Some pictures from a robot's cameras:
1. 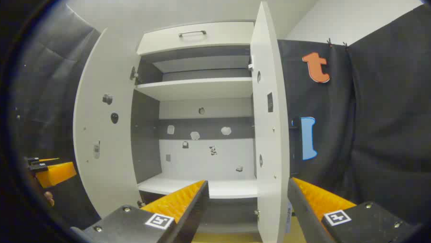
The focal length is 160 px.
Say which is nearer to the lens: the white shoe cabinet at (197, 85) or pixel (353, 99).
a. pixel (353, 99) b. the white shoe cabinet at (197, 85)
b.
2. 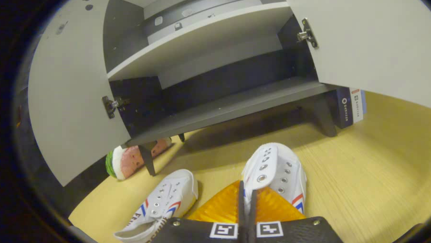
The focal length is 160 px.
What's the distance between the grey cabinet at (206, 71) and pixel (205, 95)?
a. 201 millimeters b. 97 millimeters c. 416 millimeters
b.
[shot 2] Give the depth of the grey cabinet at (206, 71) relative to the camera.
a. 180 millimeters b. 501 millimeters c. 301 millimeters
b.
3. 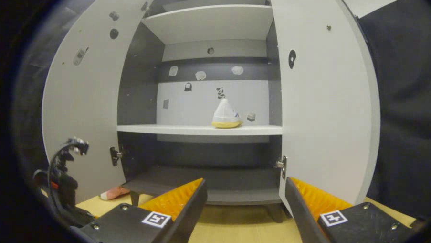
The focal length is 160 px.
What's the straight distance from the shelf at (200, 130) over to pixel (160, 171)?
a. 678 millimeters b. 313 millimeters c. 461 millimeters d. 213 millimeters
b.
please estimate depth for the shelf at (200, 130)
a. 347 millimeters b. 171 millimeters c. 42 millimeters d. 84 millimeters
a.
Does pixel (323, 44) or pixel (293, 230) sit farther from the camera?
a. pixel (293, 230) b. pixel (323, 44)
a.
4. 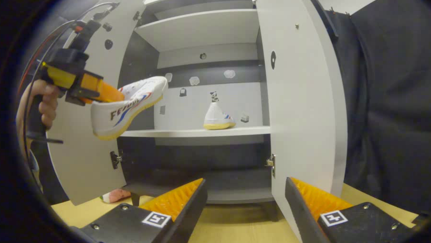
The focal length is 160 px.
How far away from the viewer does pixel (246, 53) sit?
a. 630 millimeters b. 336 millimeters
a.
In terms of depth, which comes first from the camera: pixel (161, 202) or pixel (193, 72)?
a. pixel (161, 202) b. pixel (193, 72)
a.
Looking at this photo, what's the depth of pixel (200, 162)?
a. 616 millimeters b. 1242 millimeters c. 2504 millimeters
a.
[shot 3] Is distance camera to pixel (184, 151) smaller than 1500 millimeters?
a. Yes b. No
a.
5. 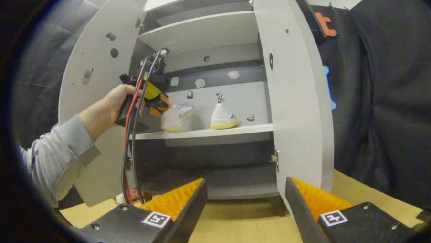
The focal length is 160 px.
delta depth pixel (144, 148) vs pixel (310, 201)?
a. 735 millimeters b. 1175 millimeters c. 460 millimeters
c.
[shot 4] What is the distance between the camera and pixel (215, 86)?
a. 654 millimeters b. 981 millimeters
a.
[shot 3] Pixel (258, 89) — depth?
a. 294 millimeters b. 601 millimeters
b.
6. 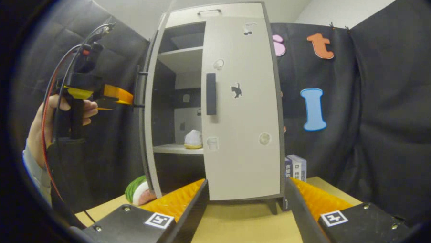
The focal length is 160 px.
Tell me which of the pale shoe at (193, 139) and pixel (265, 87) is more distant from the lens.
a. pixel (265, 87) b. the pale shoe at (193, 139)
b.
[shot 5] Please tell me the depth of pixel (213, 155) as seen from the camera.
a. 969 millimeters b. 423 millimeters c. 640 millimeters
c.
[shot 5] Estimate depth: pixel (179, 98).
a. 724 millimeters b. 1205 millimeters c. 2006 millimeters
a.
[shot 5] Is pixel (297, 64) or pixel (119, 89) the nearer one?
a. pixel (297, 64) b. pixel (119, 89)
a.
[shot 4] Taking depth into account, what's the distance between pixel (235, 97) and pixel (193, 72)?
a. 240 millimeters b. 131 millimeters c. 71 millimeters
a.
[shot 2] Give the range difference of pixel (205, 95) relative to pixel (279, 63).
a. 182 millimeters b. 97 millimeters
b.
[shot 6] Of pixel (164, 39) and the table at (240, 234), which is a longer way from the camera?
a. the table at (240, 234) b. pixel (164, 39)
b.
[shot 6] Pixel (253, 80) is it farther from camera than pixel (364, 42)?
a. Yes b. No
b.
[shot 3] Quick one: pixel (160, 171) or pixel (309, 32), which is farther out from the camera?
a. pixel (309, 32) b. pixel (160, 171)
b.
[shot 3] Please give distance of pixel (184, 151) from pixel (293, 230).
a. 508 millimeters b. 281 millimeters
a.
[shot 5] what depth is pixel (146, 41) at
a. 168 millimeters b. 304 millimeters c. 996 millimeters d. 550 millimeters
d.
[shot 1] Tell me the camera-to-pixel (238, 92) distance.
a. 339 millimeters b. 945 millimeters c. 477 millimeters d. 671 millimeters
d.
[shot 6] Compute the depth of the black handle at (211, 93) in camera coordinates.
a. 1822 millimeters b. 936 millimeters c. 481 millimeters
c.
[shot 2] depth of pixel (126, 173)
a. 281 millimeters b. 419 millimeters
b.
